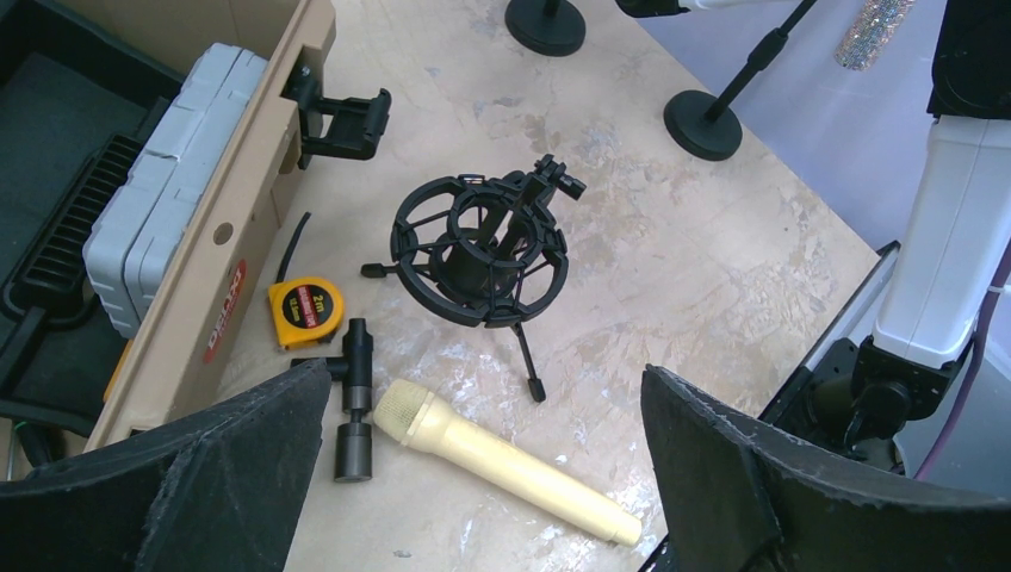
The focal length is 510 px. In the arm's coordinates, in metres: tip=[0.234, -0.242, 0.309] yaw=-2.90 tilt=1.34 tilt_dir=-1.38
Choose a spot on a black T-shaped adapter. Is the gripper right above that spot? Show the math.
Black T-shaped adapter: at (348, 368)
Spot straight below the gripper: (411, 494)
Error right in the image ≈ -0.060 m
Error up in the image ≈ 0.090 m
Image right, in the arm's axes = (cos(yaw), sin(yaw)) = (cos(-2.90), sin(-2.90)) = (-0.971, -0.239)
Image up, in the arm's axes = (-sin(yaw), cos(yaw)) = (0.239, -0.971)
Move = error right · image right + error up · image up = -0.060 · (-0.971, -0.239) + 0.090 · (0.239, -0.971) = (0.080, -0.073) m
Goal = tip + move = (0.234, -0.242) + (0.080, -0.073) = (0.314, -0.315) m
Distance to move = √(0.080² + (-0.073)²) = 0.108 m
Lined up (within 0.02 m)? 0.108 ≥ 0.02, so no
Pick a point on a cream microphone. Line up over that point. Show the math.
Cream microphone: at (415, 416)
Spot straight below the gripper: (411, 494)
Error right in the image ≈ -0.005 m
Error up in the image ≈ 0.048 m
Image right, in the arm's axes = (cos(yaw), sin(yaw)) = (cos(-2.90), sin(-2.90)) = (-0.971, -0.239)
Image up, in the arm's axes = (-sin(yaw), cos(yaw)) = (0.239, -0.971)
Move = error right · image right + error up · image up = -0.005 · (-0.971, -0.239) + 0.048 · (0.239, -0.971) = (0.016, -0.045) m
Goal = tip + move = (0.234, -0.242) + (0.016, -0.045) = (0.250, -0.287) m
Distance to move = √(0.016² + (-0.045)²) = 0.048 m
Lined up already (within 0.02 m)? 0.048 ≥ 0.02, so no
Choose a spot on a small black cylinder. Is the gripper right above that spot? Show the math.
Small black cylinder: at (352, 470)
Spot straight below the gripper: (411, 494)
Error right in the image ≈ -0.045 m
Error up in the image ≈ 0.012 m
Image right, in the arm's axes = (cos(yaw), sin(yaw)) = (cos(-2.90), sin(-2.90)) = (-0.971, -0.239)
Image up, in the arm's axes = (-sin(yaw), cos(yaw)) = (0.239, -0.971)
Move = error right · image right + error up · image up = -0.045 · (-0.971, -0.239) + 0.012 · (0.239, -0.971) = (0.047, -0.001) m
Goal = tip + move = (0.234, -0.242) + (0.047, -0.001) = (0.281, -0.243) m
Distance to move = √(0.047² + (-0.001)²) = 0.047 m
Lined up (within 0.02 m)? 0.047 ≥ 0.02, so no
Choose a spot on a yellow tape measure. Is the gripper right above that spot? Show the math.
Yellow tape measure: at (306, 303)
Spot straight below the gripper: (411, 494)
Error right in the image ≈ -0.101 m
Error up in the image ≈ 0.142 m
Image right, in the arm's axes = (cos(yaw), sin(yaw)) = (cos(-2.90), sin(-2.90)) = (-0.971, -0.239)
Image up, in the arm's axes = (-sin(yaw), cos(yaw)) = (0.239, -0.971)
Move = error right · image right + error up · image up = -0.101 · (-0.971, -0.239) + 0.142 · (0.239, -0.971) = (0.132, -0.114) m
Goal = tip + move = (0.234, -0.242) + (0.132, -0.114) = (0.366, -0.356) m
Distance to move = √(0.132² + (-0.114)²) = 0.174 m
Lined up (within 0.02 m)? 0.174 ≥ 0.02, so no
